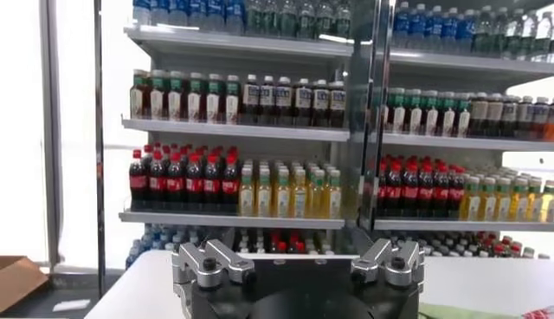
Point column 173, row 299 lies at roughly 44 centimeters from the camera.
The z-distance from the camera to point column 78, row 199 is 166 centimeters.
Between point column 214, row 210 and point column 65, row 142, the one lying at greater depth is point column 65, row 142.
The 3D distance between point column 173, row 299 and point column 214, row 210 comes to 64 centimeters.
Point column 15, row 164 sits 151 centimeters from the camera.
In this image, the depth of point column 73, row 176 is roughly 164 centimeters.
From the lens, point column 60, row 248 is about 170 centimeters away.
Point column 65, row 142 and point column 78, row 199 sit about 34 centimeters from each other.
